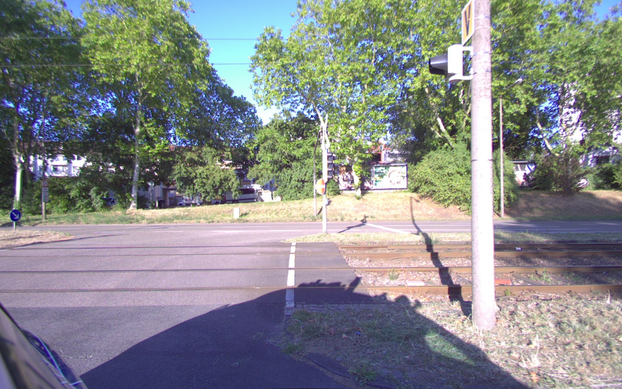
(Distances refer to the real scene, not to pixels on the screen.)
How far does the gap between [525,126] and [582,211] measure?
45.3ft

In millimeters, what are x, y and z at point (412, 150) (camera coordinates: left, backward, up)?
(-15218, -46383, 5961)

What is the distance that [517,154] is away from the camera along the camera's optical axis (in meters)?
38.7

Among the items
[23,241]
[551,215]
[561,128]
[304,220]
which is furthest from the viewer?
[561,128]

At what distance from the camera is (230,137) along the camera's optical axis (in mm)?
40771

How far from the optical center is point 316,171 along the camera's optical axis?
30974mm

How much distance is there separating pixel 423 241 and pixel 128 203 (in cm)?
3362

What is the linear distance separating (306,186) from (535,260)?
27.5 m

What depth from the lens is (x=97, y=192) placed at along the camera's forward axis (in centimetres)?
3335

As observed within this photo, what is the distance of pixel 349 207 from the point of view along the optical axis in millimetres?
28638

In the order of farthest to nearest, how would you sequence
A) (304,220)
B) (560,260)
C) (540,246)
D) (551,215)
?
(551,215) > (304,220) > (540,246) > (560,260)

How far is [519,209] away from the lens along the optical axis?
28432 millimetres

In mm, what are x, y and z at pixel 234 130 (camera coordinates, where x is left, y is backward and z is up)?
(8432, -37943, 7181)

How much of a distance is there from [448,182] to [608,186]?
74.4 feet

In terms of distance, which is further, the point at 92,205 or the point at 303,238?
the point at 92,205

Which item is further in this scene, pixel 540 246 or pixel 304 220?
pixel 304 220

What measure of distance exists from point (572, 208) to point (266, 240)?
29.6m

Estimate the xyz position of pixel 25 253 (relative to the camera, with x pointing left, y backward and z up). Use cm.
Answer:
(792, -910, -166)

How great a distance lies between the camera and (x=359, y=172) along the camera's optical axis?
29236mm

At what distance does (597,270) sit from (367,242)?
5.84m

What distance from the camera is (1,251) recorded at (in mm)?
9727

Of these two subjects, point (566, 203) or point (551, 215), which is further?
point (566, 203)

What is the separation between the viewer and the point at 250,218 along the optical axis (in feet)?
86.3
